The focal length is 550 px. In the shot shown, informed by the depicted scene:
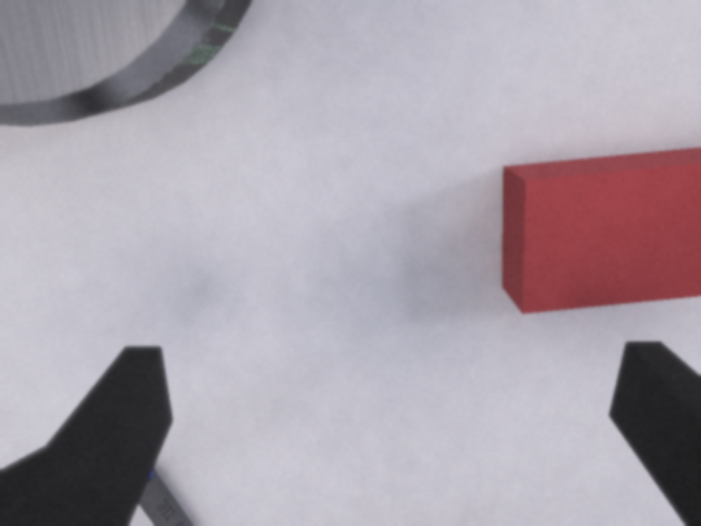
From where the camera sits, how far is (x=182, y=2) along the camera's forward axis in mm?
84

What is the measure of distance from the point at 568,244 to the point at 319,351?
2.67 inches

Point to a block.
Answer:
(603, 230)

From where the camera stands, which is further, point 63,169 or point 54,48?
point 63,169

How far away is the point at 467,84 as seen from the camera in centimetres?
12.4

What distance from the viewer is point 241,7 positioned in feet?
0.343

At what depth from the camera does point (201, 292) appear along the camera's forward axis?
0.455 feet

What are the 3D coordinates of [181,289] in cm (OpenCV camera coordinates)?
(-4.3, 0.7, 13.8)

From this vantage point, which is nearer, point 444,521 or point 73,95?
point 73,95

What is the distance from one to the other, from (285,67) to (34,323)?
0.297 feet

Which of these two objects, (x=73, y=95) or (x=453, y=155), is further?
(x=453, y=155)

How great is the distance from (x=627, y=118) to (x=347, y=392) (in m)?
0.098

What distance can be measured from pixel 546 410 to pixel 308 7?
0.403 ft

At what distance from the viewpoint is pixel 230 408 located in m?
0.151

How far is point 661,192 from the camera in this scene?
11.8cm

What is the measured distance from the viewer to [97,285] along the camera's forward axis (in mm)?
137

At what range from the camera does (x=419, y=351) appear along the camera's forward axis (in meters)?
0.148

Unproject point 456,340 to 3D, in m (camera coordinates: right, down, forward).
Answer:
(0.028, 0.021, 0.147)
